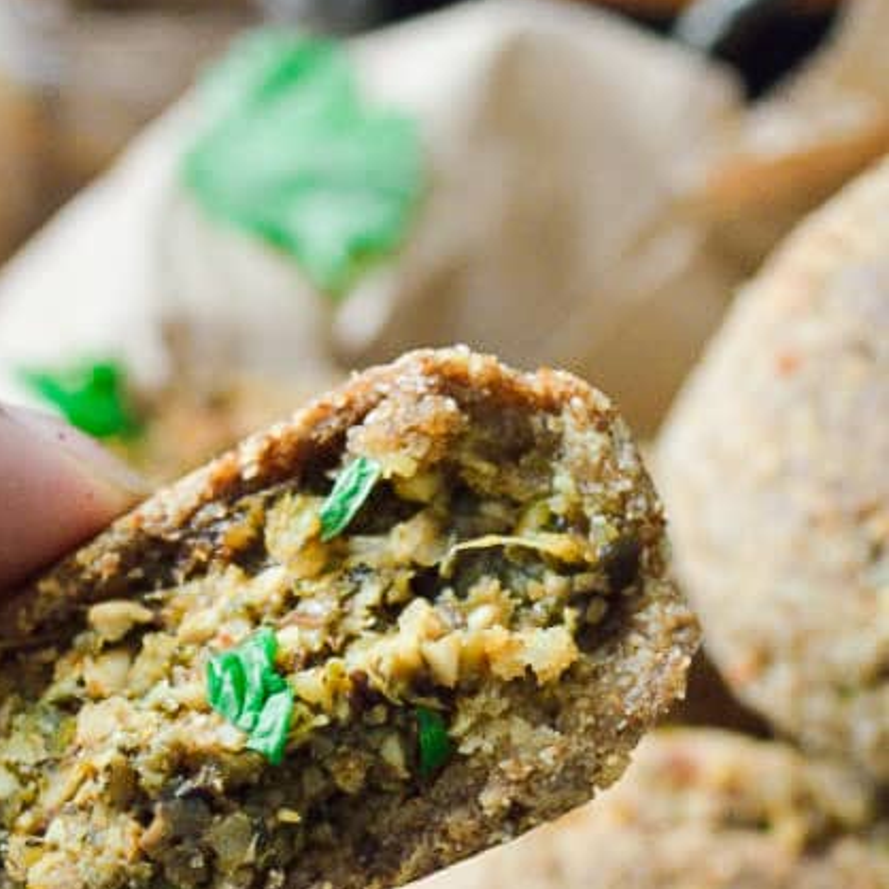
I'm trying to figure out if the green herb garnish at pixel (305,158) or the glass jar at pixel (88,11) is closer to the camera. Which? Closer: the green herb garnish
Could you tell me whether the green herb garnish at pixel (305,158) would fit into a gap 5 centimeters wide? yes
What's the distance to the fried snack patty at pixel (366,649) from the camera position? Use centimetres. Around 26.1 centimeters.
